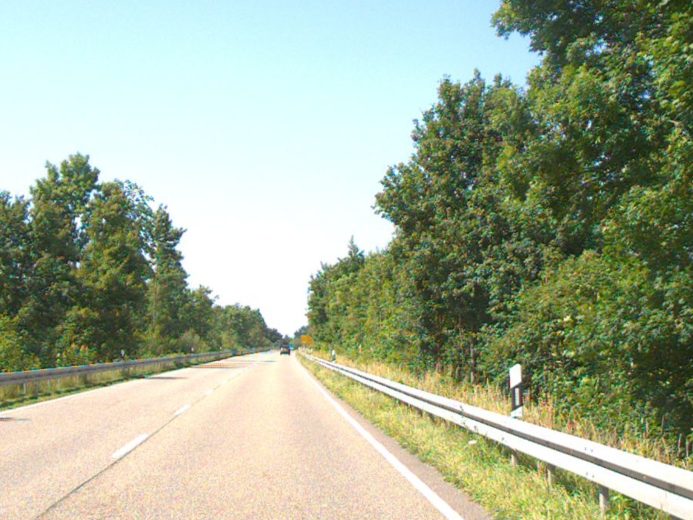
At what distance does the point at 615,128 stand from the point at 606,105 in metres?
0.40

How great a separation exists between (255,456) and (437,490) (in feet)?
16.2

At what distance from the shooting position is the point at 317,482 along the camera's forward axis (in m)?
15.3

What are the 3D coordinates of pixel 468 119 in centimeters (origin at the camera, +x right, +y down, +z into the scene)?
(408, -445, 4517)

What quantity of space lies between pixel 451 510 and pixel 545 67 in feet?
44.8

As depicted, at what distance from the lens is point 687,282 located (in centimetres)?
2269

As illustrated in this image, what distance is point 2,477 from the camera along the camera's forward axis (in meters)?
15.5

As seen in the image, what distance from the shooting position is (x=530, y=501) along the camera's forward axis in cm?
1168

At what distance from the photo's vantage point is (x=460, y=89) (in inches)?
1782

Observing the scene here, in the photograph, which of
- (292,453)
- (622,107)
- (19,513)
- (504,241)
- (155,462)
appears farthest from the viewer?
(504,241)

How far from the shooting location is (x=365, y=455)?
62.3ft

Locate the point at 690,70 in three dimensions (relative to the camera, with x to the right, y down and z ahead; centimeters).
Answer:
(418, -218, 1644)

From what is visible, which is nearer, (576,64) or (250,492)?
(250,492)

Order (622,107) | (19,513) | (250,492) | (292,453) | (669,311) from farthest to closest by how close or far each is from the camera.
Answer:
(622,107) → (669,311) → (292,453) → (250,492) → (19,513)

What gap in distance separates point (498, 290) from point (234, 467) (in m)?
26.1

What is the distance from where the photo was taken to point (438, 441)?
18.5 meters

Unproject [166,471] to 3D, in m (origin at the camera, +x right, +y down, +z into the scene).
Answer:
(-2.24, 2.50, 16.34)

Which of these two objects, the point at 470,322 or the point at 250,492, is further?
the point at 470,322

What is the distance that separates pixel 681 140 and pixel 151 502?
38.4 feet

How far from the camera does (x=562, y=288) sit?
33.0m

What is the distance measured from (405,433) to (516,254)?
21507mm

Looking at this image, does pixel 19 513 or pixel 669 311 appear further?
pixel 669 311

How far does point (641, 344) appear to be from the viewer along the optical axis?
23549 mm
